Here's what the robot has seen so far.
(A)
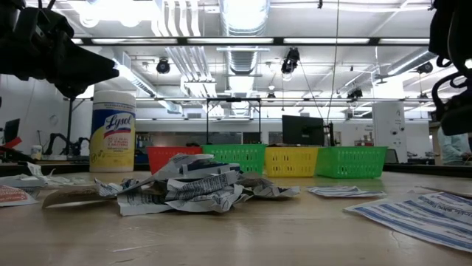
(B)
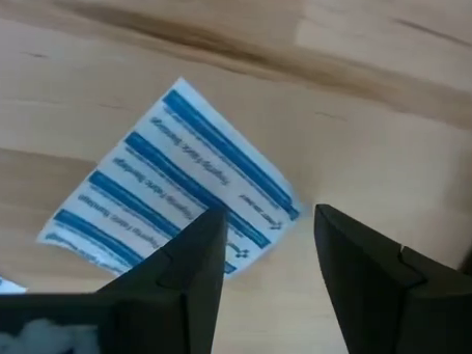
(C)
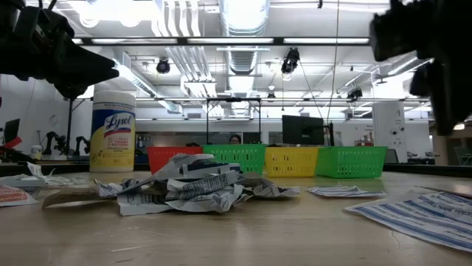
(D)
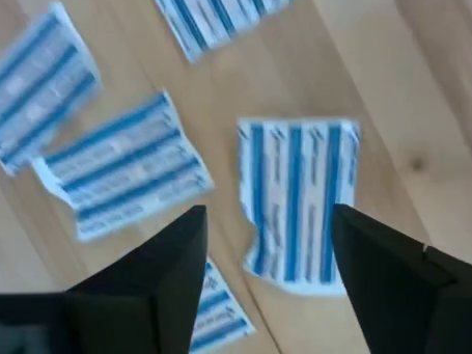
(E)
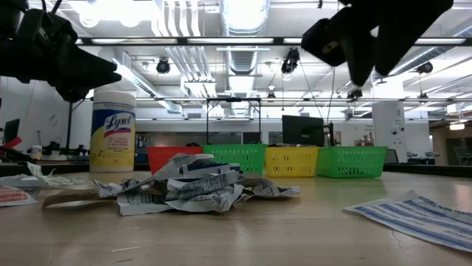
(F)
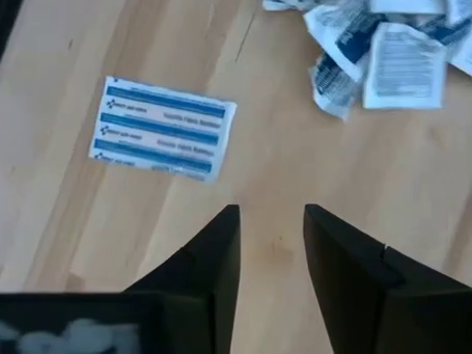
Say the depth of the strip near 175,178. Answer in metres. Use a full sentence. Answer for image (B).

The strip near 175,178 has a depth from the camera of 0.102 m.

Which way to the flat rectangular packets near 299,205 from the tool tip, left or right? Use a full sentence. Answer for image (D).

With respect to the fingers, the flat rectangular packets near 299,205 are located on the right.

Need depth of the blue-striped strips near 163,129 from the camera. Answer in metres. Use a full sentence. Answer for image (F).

The blue-striped strips near 163,129 lie at roughly 0.220 m from the camera.

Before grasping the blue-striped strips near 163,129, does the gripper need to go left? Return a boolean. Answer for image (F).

true

